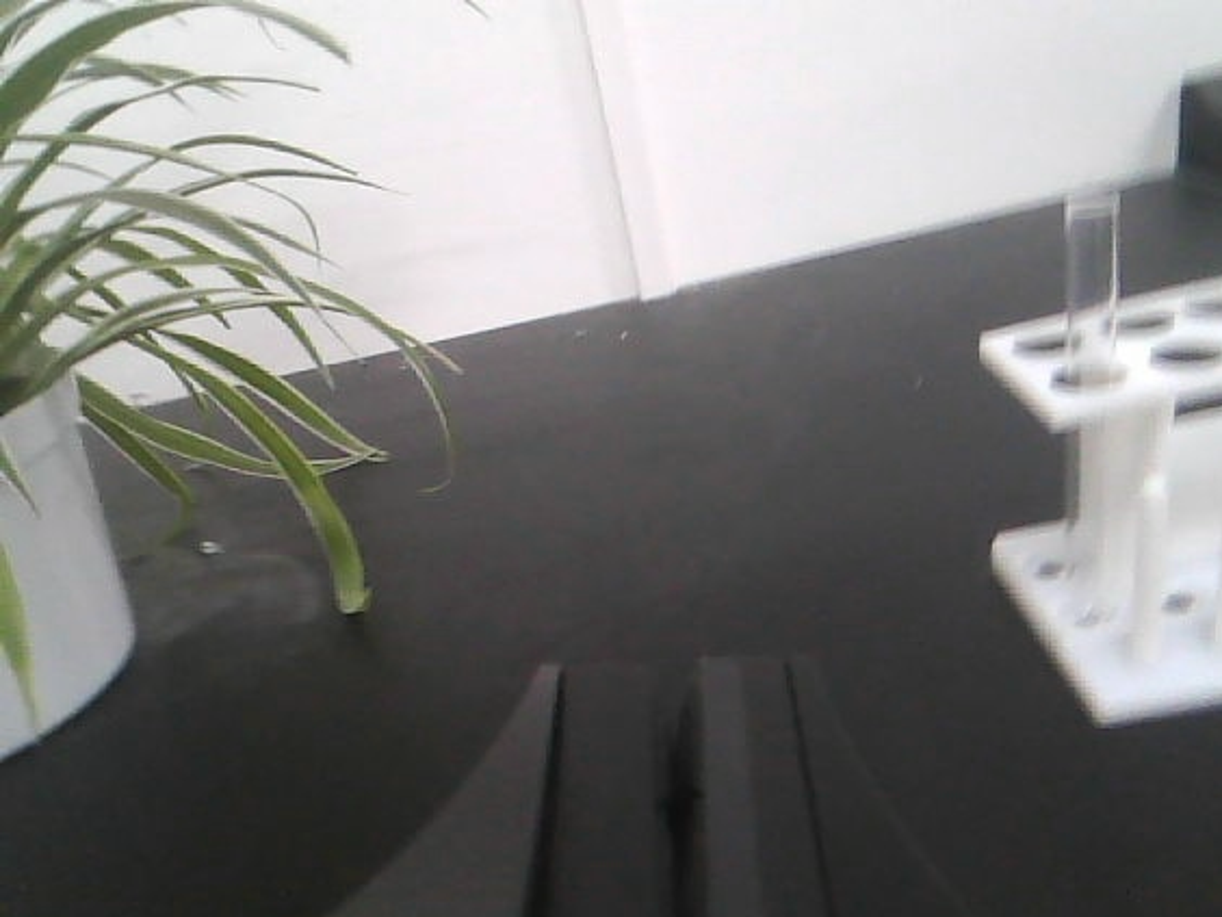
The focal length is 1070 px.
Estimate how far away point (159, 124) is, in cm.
72.2
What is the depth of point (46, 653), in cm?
42.2
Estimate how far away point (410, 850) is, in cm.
8.4
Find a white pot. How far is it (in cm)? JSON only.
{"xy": [59, 547], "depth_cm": 42.3}
